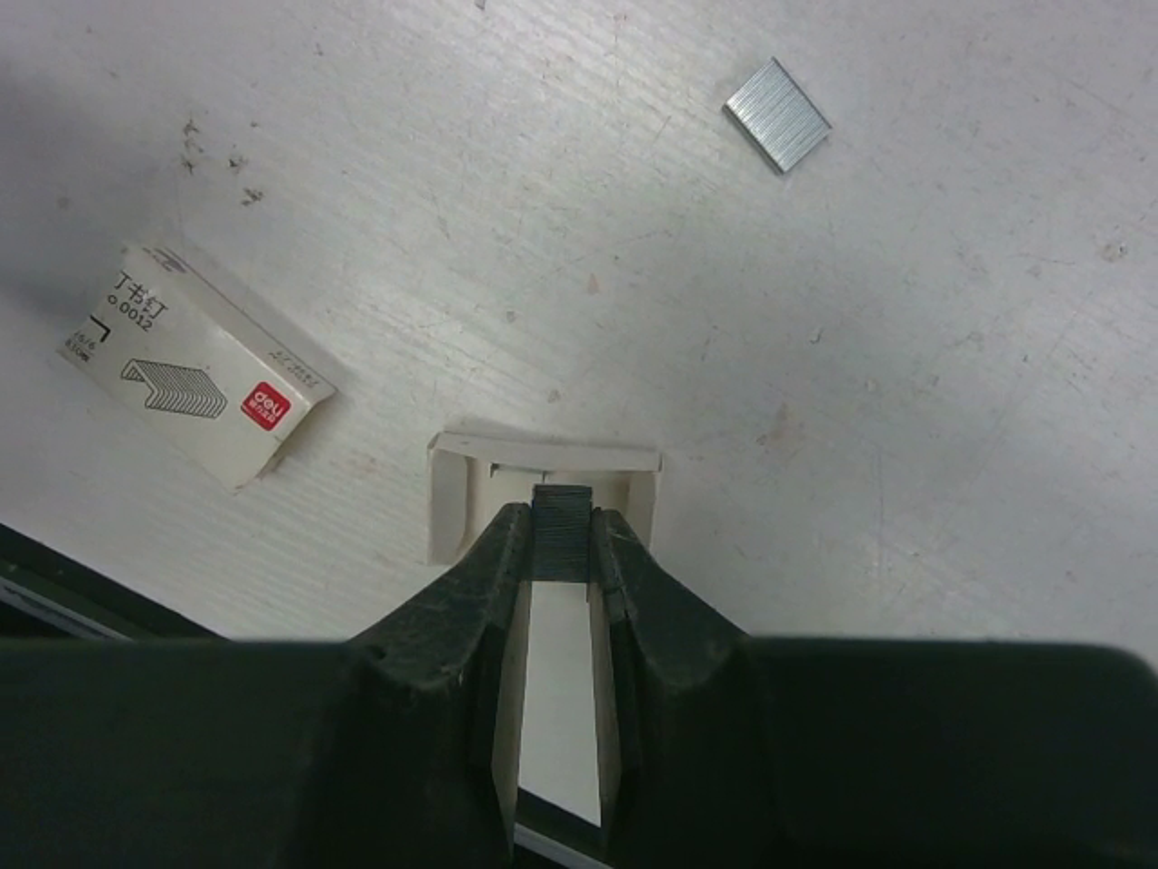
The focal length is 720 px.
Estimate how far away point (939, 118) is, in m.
0.142
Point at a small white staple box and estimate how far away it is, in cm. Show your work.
Pixel: (163, 343)
Edge pixels: (103, 291), (285, 438)
Span in the image = sqrt((285 - 103)^2 + (438 - 291)^2) = 234 px
Actual span: about 4.9 cm
Depth = focal length * actual span / span in the image = 720 * 4.9 / 234 = 15.1 cm
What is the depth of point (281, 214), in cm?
15.9
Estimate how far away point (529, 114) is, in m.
0.149
